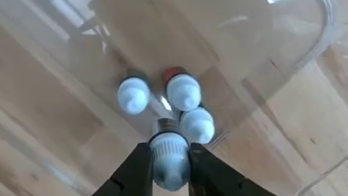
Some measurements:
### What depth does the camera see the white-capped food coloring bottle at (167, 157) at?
Around 0.098 m

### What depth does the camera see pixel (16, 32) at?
Around 0.165 m

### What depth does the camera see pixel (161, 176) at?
Around 0.096 m

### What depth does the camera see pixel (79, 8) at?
Around 0.167 m

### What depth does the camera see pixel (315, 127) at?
Around 0.211 m

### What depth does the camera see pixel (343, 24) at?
Around 0.192 m

